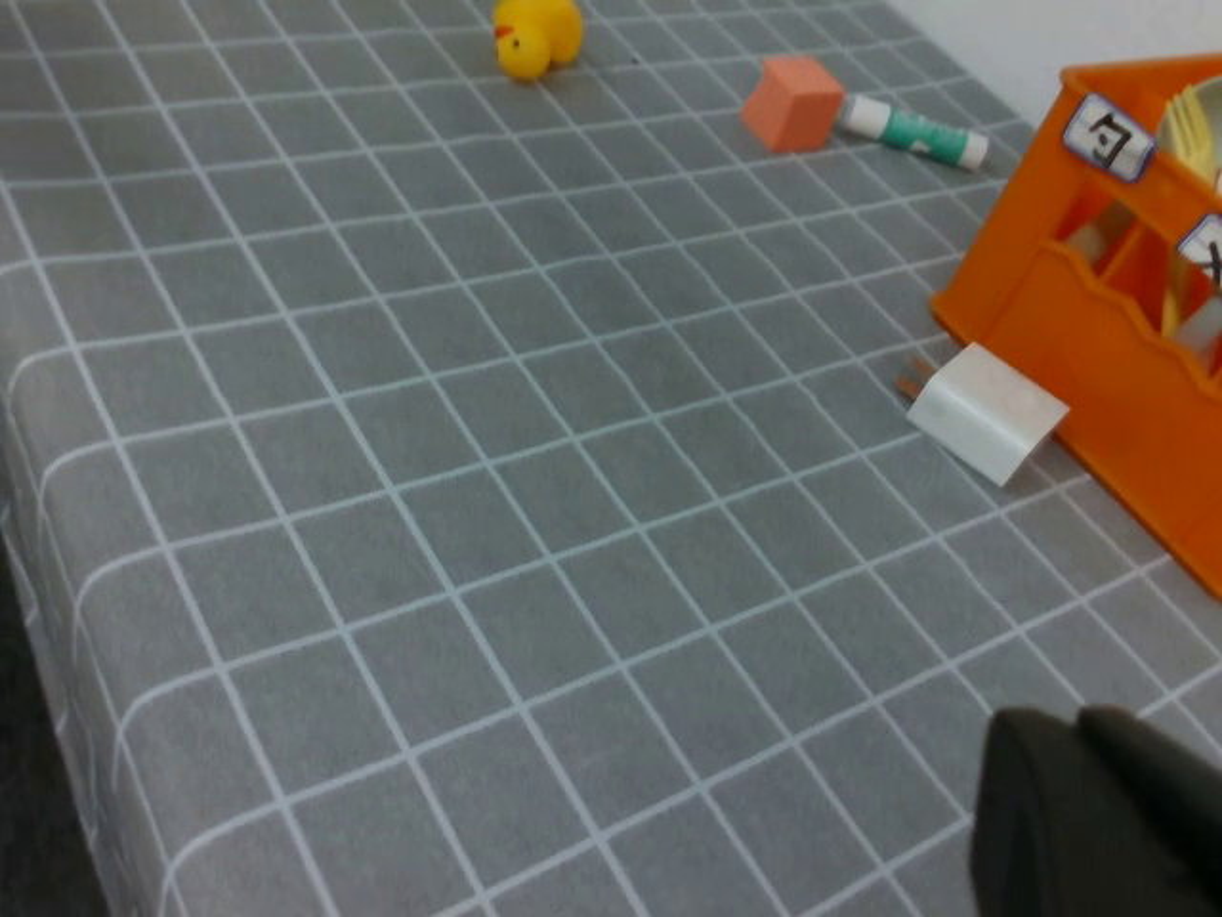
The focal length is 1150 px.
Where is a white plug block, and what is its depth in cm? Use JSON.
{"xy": [978, 405], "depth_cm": 50.2}
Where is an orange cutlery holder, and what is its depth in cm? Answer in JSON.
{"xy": [1072, 323], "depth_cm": 51.6}
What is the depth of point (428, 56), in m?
0.619
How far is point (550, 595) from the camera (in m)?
0.408
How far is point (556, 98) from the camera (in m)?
0.626
